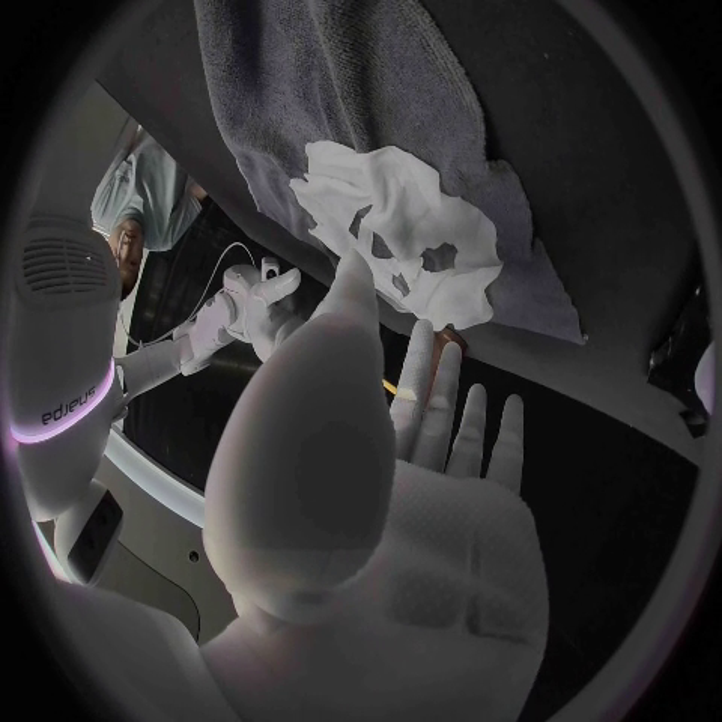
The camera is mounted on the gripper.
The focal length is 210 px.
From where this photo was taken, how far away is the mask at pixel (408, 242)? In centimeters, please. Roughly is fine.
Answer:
about 14 centimeters
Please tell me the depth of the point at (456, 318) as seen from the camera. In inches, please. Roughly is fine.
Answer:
about 8 inches
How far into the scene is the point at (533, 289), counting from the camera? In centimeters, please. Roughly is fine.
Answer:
about 10 centimeters
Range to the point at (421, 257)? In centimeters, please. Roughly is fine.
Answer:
about 16 centimeters
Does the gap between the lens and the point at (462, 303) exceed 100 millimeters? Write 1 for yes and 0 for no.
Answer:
1
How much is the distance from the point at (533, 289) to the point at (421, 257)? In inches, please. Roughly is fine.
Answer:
about 3 inches
